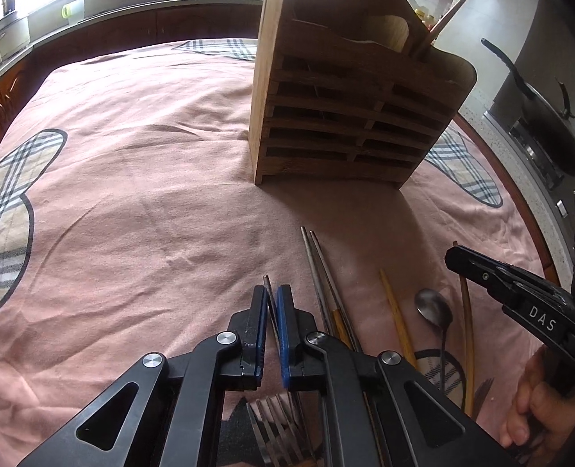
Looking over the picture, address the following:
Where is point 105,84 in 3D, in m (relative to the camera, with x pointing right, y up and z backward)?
(-0.245, 0.206, -0.211)

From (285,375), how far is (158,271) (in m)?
0.093

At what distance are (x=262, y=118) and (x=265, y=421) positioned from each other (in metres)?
0.165

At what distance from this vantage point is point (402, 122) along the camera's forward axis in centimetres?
14.2

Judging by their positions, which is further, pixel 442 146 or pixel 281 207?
pixel 442 146

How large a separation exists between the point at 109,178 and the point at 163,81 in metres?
0.173

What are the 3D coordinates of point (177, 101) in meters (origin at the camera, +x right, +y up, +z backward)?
(-0.113, 0.139, -0.206)

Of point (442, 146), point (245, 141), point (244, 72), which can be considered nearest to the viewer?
point (245, 141)

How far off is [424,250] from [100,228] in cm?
24.1

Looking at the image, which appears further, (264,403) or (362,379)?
(264,403)

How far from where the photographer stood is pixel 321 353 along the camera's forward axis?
7.2 cm

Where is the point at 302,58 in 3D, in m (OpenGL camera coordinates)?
(0.009, 0.087, -0.097)

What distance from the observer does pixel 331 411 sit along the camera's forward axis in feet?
0.155

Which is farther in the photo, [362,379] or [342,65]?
[342,65]

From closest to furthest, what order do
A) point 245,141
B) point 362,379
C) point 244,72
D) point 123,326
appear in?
point 362,379 → point 123,326 → point 245,141 → point 244,72

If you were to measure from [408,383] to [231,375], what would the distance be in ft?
0.175

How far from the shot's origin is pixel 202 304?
119mm

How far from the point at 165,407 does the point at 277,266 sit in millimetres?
102

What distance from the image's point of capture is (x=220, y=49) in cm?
31.7

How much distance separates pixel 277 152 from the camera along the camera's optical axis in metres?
0.152

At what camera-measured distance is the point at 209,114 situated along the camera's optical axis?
8.03 inches

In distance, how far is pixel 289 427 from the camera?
0.095 m

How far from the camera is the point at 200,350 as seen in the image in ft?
0.223
